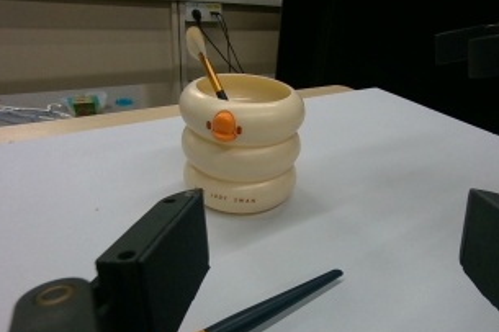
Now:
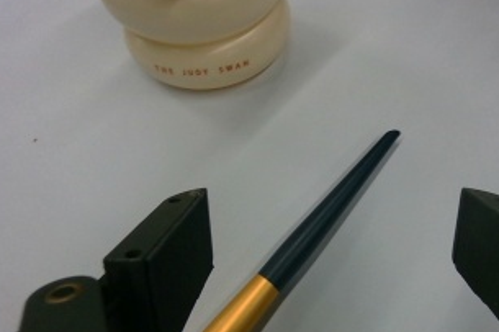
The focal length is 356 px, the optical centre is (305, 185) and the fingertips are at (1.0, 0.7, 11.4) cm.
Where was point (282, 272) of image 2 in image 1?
out of view
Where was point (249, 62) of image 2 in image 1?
[255, 201]
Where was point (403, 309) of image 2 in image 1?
out of view
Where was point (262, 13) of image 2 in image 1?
[276, 173]
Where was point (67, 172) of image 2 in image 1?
[106, 234]
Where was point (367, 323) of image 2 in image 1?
out of view
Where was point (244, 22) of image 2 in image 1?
[262, 175]
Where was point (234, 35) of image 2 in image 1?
[253, 181]
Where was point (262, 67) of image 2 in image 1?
[265, 208]
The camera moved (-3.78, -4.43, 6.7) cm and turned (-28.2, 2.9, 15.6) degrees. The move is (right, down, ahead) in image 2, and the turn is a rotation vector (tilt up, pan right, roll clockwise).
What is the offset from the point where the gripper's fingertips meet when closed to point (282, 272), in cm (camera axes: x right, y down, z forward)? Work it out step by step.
Match in image 1: out of view, so can't triangulate
Estimated depth ≈ 14.9 cm
Right of the camera = (x - centre x) * depth / focal length = (282 - 305) * 14.9 / 356 = -1.0 cm
Down from the camera = (y - centre y) * depth / focal length = (272 - 185) * 14.9 / 356 = 3.6 cm
Offset = (right, down, depth) - fingertips = (-1.0, 3.6, 14.9) - (1.0, 0.7, 11.4) = (-2.0, 2.9, 3.5) cm
Would the fingertips close on that exact spot? no
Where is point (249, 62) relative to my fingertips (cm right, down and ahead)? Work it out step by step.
Match in image 1: (255, 201)
Lens distortion: small
With the camera's turn undone = (255, 201) rotated by (28.2, -2.9, -15.6) degrees = (212, 34)
Parallax in x = 212 - 249 = -37 px
Pixels from centre = 212 - 305 = -93 px
Depth = (focal length * move right - pixels from centre * move ahead) / parallax = (356 * (-3.78) - (-93) * 6.7) / (-37) = (-1345.68 - (-623.1)) / (-37) = -722.58 / (-37) = 19.5 cm
Right of the camera = (x - centre x) * depth / focal length = (249 - 305) * 19.5 / 356 = -3.1 cm
Down from the camera = (y - centre y) * depth / focal length = (62 - 185) * 19.5 / 356 = -6.7 cm
Offset = (right, down, depth) - fingertips = (-3.1, -6.7, 19.5) - (1.0, 0.7, 11.4) = (-4.1, -7.4, 8.1) cm
Would the fingertips close on that exact spot? no
